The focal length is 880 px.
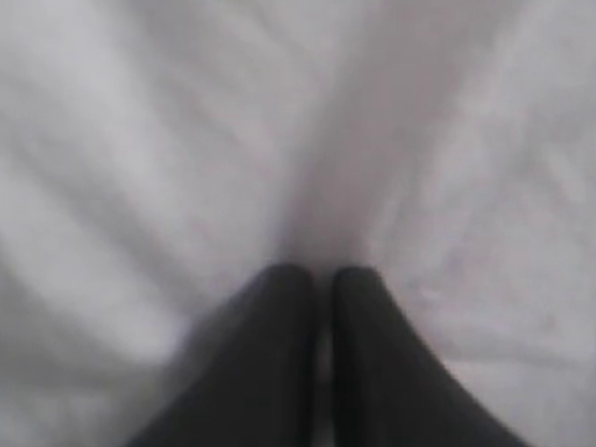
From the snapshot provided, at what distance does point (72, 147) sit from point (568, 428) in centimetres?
8.9

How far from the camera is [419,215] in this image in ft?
0.42

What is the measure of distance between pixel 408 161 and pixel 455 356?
0.105ft

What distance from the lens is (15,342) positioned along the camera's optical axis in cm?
12.5

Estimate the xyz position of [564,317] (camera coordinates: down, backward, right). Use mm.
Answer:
(14, -137, 41)

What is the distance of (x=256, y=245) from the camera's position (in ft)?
0.42

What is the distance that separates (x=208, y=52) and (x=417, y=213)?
0.123ft

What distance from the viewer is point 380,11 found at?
4.70 inches

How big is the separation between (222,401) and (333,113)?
4.8 cm

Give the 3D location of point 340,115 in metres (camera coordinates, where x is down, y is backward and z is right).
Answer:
(-0.015, -0.123, 0.006)

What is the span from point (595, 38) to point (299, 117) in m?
0.04

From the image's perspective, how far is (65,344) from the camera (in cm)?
12.6

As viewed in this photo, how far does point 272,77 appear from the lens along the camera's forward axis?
120 mm

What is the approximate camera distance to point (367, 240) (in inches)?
5.02

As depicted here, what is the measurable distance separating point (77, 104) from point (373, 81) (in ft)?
0.13

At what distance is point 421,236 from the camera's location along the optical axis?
0.13 metres

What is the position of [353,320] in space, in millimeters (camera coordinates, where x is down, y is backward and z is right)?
(12, -111, 7)

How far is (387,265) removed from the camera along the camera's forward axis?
12.9 centimetres
